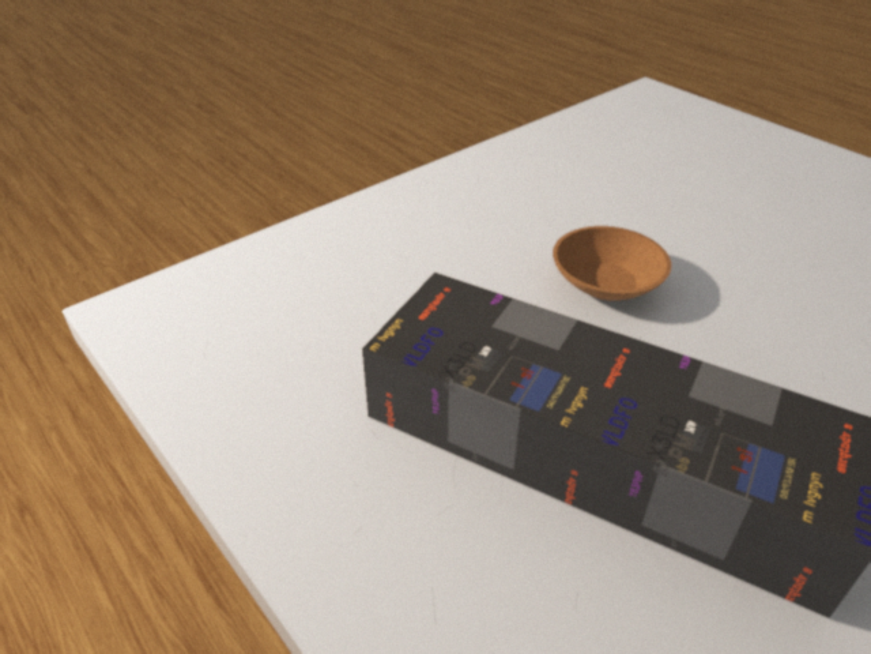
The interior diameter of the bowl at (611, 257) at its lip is 8 cm.
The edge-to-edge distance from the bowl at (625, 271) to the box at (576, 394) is 7 cm.
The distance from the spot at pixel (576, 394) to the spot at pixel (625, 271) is 20 cm.
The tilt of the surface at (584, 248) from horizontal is 46 degrees.
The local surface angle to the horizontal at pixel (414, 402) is 90 degrees.
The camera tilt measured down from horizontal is 41 degrees.
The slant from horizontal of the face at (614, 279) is 0 degrees.
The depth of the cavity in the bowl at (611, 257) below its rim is 2 cm.
